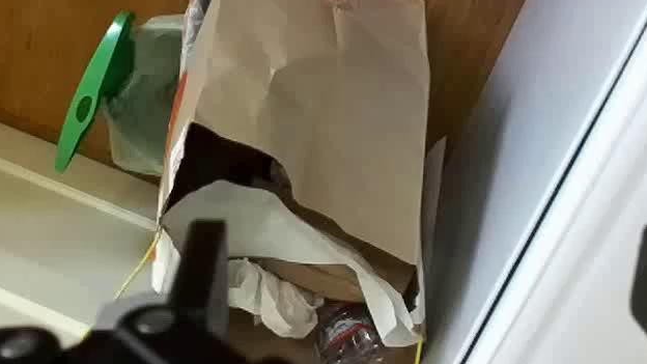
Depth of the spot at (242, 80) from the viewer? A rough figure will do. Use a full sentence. The spot at (242, 80) has a depth from the camera of 55 centimeters.
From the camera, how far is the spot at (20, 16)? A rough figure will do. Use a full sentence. From the lens, the spot at (20, 16) is about 146 centimeters away.
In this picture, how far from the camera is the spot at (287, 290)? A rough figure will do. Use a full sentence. Seen from the camera, the spot at (287, 290) lies at a depth of 75 centimeters.
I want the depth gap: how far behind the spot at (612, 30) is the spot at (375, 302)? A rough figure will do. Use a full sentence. Along the depth axis, the spot at (375, 302) lies beyond the spot at (612, 30) by 12 centimeters.
